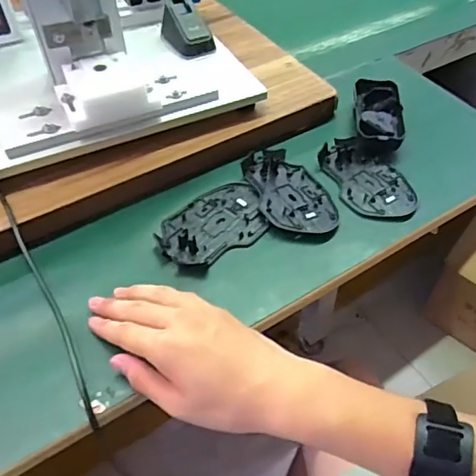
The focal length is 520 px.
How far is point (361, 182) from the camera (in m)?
0.527
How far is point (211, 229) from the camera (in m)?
0.477
